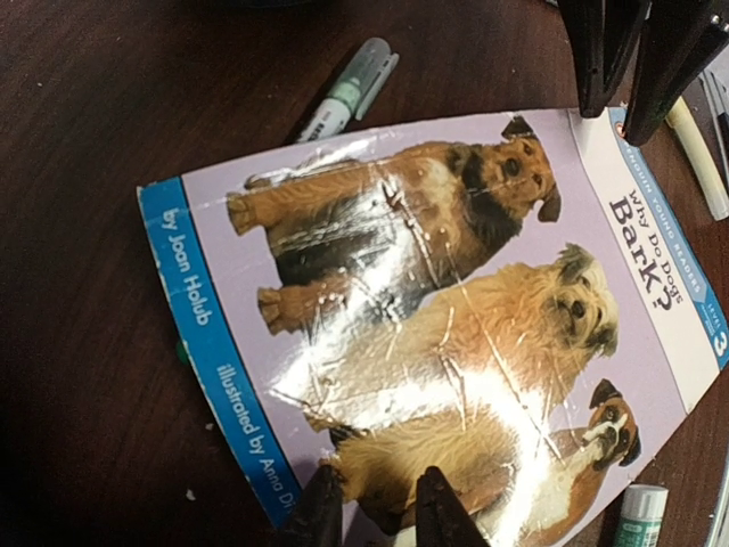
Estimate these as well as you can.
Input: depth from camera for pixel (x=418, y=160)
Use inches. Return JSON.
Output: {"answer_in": 4.5}
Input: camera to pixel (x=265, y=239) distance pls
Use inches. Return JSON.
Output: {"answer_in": 3.9}
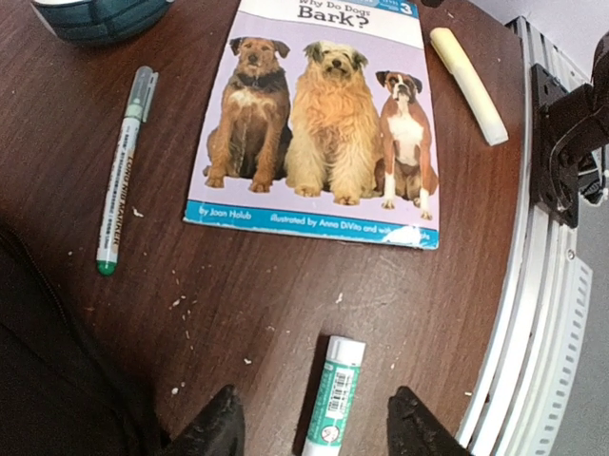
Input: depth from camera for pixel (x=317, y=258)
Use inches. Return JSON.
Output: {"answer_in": 7.2}
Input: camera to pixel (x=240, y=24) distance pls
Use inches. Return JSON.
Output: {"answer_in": 7.7}
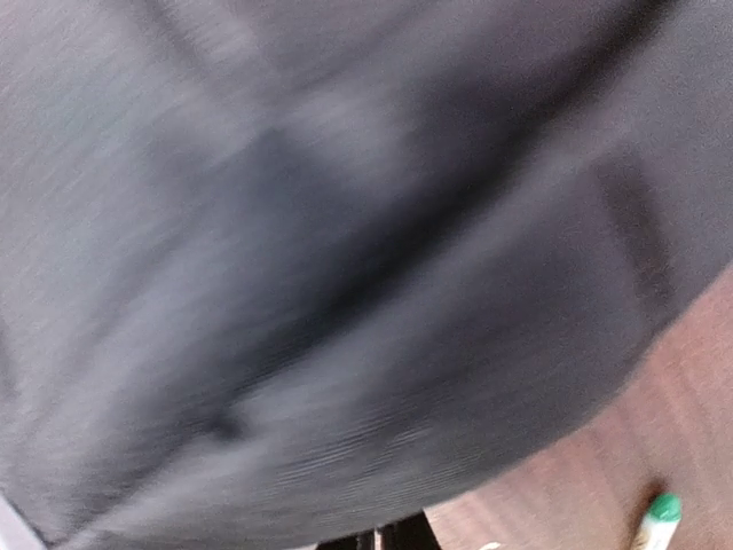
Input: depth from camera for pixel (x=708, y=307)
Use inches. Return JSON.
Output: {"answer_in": 3.4}
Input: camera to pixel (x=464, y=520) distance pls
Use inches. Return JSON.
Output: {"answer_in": 4.4}
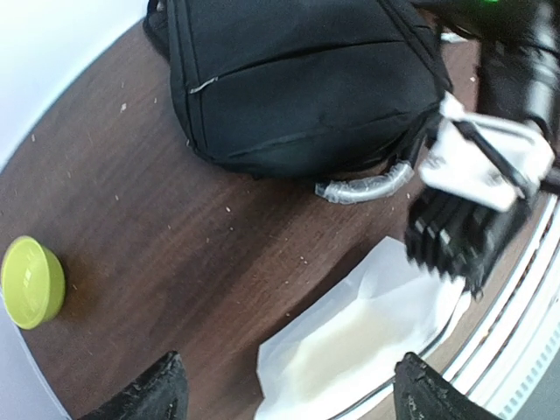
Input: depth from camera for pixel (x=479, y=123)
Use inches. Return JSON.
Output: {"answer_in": 4.0}
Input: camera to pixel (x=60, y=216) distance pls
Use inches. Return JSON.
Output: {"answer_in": 13.0}
